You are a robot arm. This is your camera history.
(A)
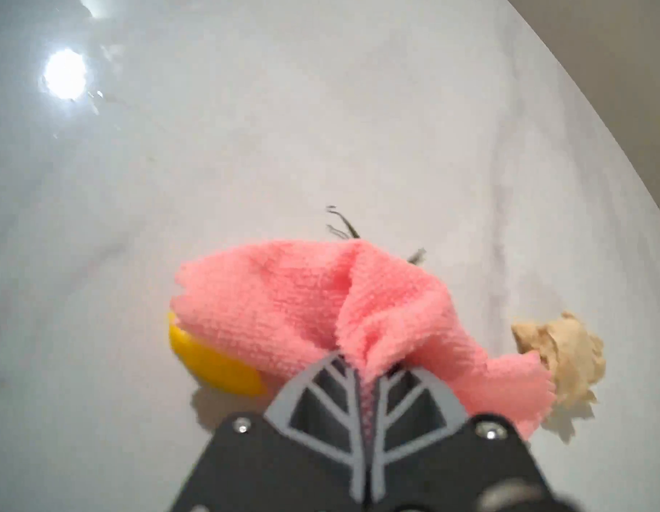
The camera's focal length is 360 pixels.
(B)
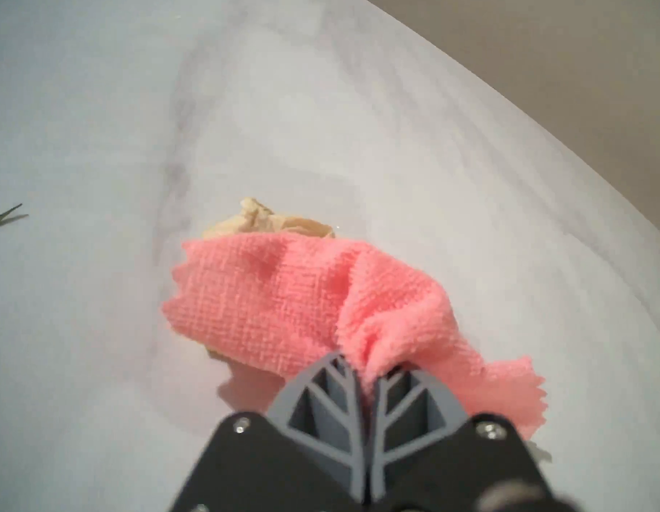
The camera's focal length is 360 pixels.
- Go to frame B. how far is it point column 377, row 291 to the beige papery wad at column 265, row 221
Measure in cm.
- Around 5.7 cm
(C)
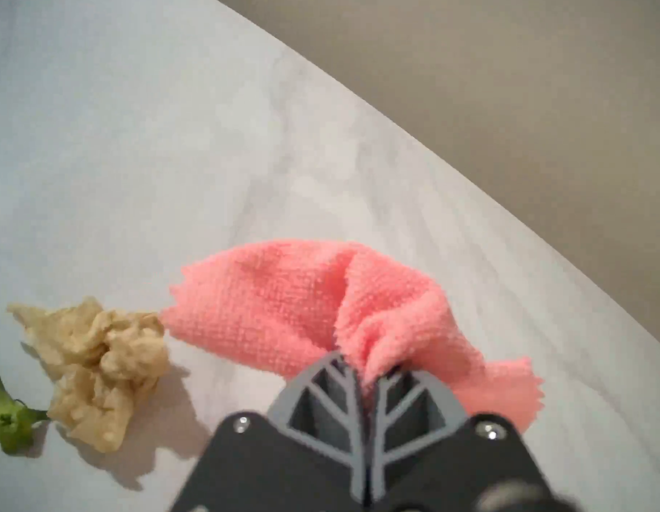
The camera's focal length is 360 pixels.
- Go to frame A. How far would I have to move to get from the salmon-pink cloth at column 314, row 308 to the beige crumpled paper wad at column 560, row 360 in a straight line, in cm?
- Around 12.9 cm
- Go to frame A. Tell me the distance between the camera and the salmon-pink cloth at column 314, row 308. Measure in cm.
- Around 11.6 cm
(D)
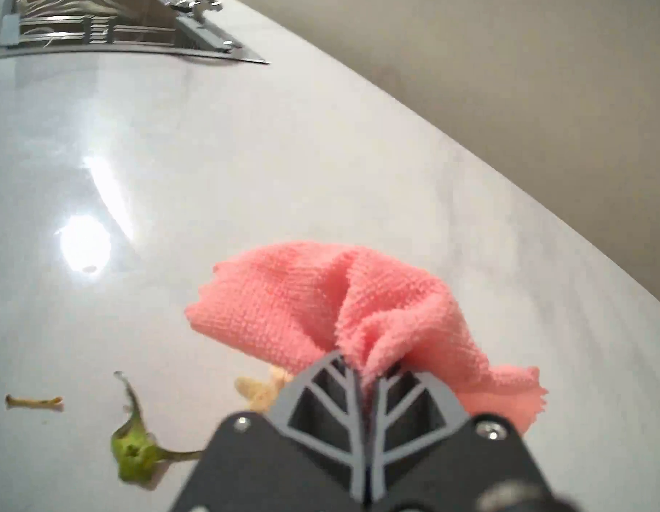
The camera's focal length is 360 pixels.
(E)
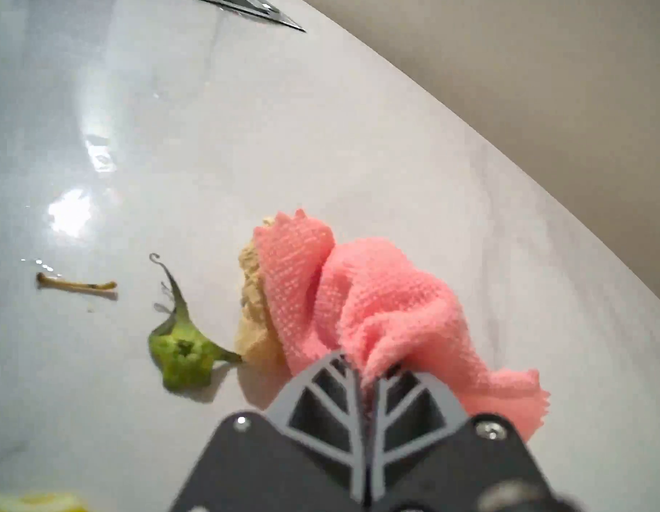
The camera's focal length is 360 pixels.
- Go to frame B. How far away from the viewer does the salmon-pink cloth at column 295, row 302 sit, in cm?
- Around 11.9 cm
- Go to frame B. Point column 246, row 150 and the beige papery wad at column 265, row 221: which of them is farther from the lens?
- Point column 246, row 150
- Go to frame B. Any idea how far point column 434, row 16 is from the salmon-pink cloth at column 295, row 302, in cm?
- Around 75.4 cm
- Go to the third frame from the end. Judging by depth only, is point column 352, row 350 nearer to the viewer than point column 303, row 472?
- No
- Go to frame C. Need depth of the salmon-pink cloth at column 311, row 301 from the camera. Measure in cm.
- Around 11.8 cm
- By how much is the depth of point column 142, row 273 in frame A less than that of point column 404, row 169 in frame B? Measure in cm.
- 14.5 cm
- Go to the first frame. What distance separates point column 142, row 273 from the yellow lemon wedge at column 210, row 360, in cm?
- Around 3.6 cm
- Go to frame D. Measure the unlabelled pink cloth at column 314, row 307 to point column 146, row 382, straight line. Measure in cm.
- Around 11.3 cm
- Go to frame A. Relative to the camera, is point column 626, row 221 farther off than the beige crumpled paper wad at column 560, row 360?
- Yes
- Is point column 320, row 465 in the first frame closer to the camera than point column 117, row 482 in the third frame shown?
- Yes
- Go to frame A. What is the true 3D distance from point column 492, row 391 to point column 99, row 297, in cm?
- Around 13.0 cm
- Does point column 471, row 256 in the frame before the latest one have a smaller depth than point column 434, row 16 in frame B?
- Yes
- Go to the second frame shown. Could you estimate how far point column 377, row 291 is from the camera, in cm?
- Around 10.9 cm
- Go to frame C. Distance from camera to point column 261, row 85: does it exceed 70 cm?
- No
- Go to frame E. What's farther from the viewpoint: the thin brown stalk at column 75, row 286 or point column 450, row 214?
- Point column 450, row 214
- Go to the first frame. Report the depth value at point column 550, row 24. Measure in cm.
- Around 63.7 cm
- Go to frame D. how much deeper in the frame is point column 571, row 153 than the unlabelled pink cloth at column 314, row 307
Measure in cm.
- Around 52.8 cm
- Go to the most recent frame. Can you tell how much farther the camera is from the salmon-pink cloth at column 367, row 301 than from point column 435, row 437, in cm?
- Around 4.0 cm
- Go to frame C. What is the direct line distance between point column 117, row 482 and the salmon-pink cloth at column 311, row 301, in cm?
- Around 11.0 cm
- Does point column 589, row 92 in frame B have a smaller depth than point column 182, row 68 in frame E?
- No
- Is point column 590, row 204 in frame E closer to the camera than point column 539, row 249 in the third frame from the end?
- No
